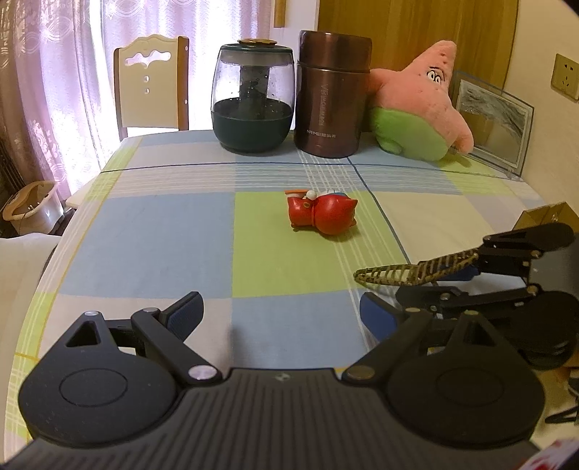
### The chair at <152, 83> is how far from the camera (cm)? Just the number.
85.1

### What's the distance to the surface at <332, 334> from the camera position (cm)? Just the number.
19.3

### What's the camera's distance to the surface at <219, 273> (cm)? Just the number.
22.9

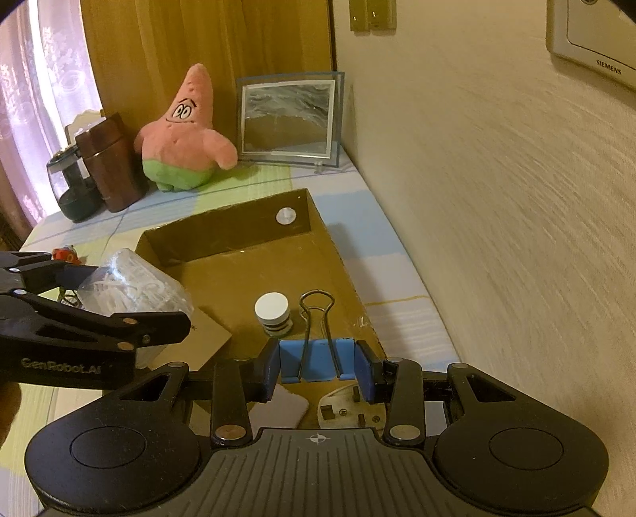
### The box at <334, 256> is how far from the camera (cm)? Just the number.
27.6

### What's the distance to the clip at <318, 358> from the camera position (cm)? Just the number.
12.7

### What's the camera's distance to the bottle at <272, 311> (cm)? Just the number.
26.1

